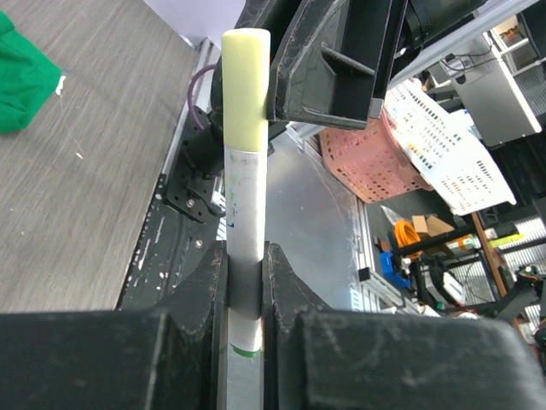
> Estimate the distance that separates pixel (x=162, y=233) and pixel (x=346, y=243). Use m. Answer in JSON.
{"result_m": 0.500}
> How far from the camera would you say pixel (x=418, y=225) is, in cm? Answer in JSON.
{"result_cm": 414.1}
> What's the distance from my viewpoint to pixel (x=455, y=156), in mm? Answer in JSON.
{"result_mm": 705}
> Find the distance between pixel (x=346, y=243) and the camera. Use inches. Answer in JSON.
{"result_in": 33.0}
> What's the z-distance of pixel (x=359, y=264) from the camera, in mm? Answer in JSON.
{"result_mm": 848}
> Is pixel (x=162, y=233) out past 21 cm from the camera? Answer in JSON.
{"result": true}
